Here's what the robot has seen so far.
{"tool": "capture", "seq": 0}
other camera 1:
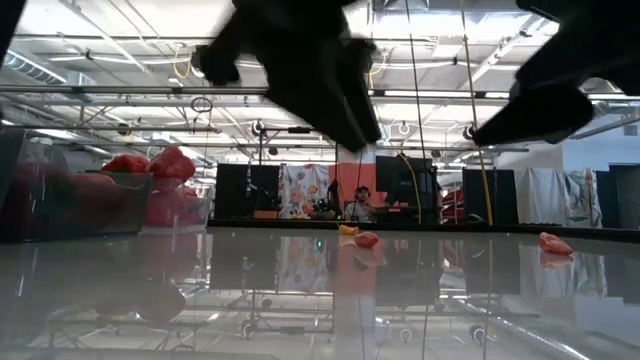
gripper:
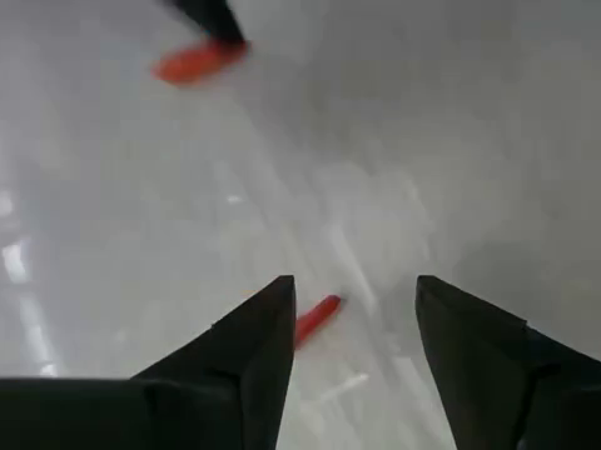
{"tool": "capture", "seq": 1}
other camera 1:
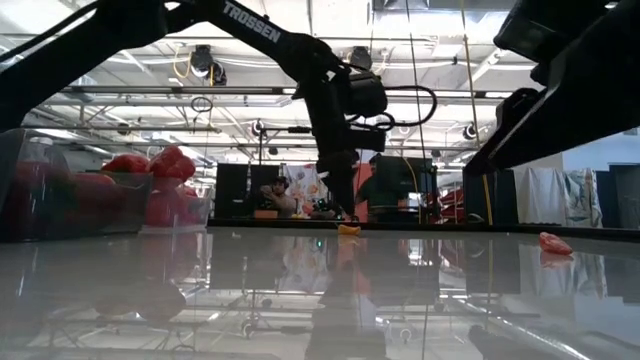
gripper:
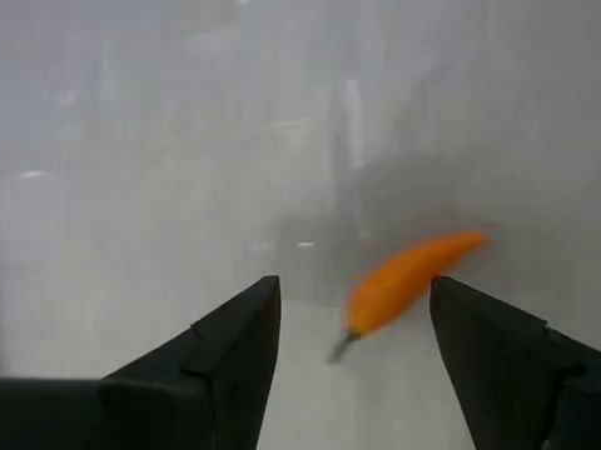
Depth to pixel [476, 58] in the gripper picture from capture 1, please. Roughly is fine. 120 millimetres
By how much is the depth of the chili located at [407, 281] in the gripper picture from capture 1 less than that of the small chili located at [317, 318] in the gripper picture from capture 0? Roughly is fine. 67 millimetres
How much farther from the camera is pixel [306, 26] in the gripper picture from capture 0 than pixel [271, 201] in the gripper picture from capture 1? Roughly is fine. 78 millimetres
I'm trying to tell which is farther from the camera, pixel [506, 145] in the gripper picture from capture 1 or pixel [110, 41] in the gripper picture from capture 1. Pixel [110, 41] in the gripper picture from capture 1
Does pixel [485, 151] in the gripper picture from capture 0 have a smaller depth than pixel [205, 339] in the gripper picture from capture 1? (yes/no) No
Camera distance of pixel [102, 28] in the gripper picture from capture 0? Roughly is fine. 284 millimetres
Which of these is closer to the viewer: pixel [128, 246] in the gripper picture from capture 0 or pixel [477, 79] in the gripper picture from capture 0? Pixel [477, 79] in the gripper picture from capture 0
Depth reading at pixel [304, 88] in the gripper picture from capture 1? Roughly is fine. 132 millimetres
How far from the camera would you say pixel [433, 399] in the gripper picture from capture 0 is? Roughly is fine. 169 millimetres
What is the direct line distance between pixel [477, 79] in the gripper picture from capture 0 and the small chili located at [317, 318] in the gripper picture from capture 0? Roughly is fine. 130 millimetres
